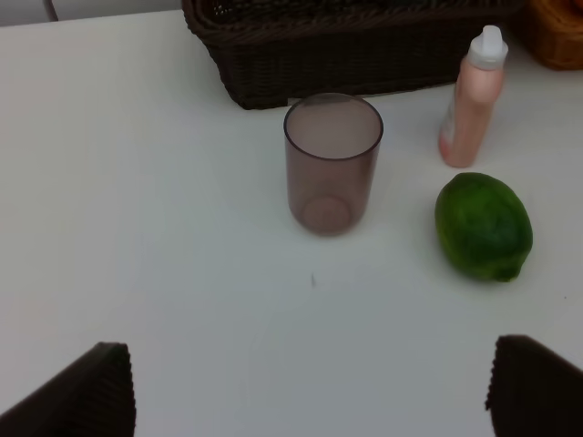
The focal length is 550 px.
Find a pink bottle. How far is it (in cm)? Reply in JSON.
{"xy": [475, 101], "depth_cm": 44.9}
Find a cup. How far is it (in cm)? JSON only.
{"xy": [332, 163], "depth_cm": 39.0}
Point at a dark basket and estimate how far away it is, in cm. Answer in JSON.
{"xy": [347, 65], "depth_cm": 52.5}
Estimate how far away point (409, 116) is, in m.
0.56
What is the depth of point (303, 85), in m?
0.54
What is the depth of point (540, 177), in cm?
50.7
